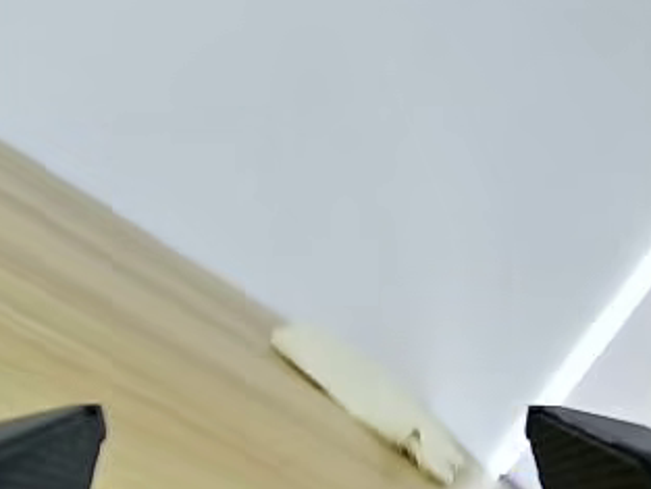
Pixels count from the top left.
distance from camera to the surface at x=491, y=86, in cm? Depth: 74.1 cm.
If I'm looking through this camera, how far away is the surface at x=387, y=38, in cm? The surface at x=387, y=38 sits about 70.0 cm away.
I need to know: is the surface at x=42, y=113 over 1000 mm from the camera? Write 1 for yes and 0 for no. 0
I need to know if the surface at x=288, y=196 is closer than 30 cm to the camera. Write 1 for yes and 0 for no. 0
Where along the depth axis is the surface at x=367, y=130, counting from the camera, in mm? I'd estimate 711 mm.
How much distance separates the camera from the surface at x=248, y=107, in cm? The camera is 66.9 cm from the surface at x=248, y=107.
